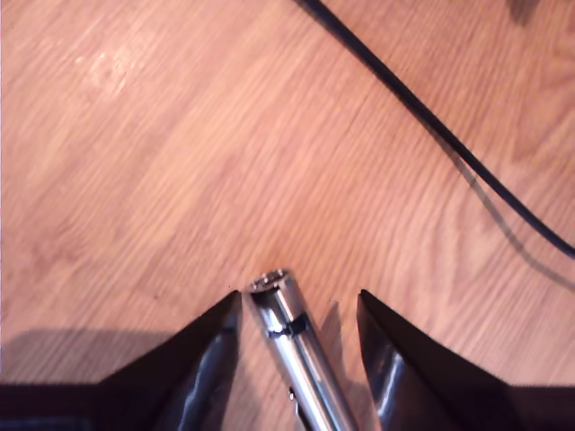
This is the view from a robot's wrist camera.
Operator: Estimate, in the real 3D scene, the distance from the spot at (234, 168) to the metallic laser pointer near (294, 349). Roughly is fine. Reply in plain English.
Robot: A string stretched from the spot at (234, 168) to the metallic laser pointer near (294, 349) would measure 7 cm.
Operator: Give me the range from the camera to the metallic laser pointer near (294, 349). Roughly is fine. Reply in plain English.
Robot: The distance from the camera to the metallic laser pointer near (294, 349) is 14 cm.
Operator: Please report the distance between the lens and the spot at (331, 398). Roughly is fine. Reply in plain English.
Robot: Looking through the camera, the spot at (331, 398) is about 14 cm away.
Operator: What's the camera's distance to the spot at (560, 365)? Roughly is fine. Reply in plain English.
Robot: The distance from the camera to the spot at (560, 365) is 21 cm.
